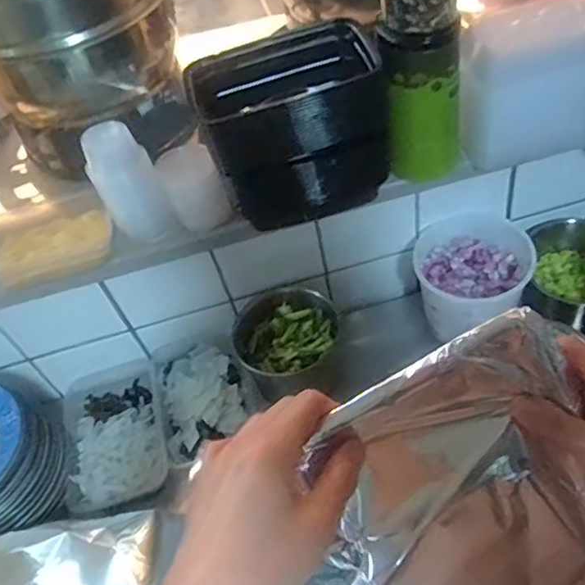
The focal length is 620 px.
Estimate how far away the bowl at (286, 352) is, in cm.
92.2
